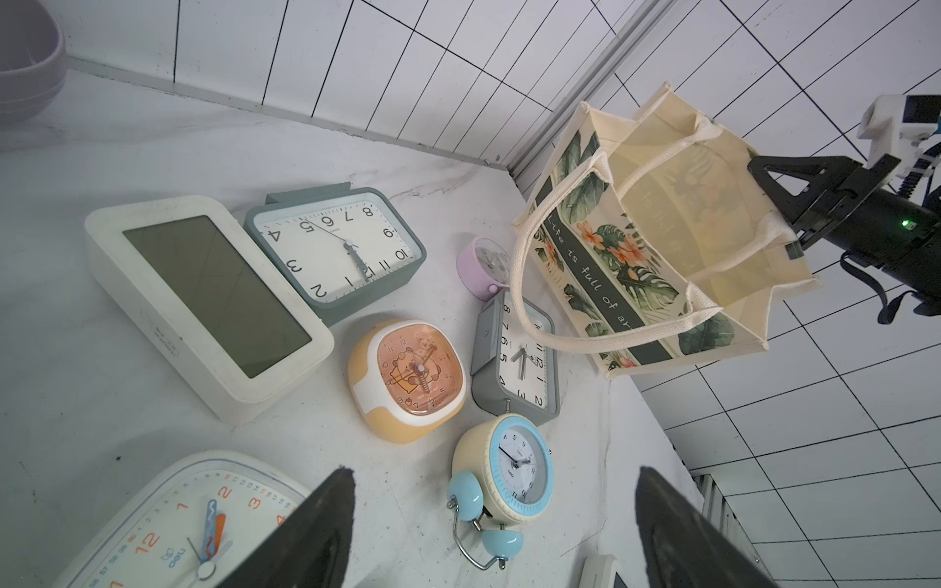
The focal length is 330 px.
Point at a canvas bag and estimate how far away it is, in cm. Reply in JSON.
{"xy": [684, 301], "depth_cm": 31.5}
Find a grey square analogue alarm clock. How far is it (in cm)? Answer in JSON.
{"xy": [514, 372], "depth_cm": 36.5}
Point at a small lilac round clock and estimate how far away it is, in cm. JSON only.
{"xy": [482, 260], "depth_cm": 43.8}
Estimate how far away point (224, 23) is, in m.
0.317
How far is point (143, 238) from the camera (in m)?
0.195
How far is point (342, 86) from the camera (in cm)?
42.8
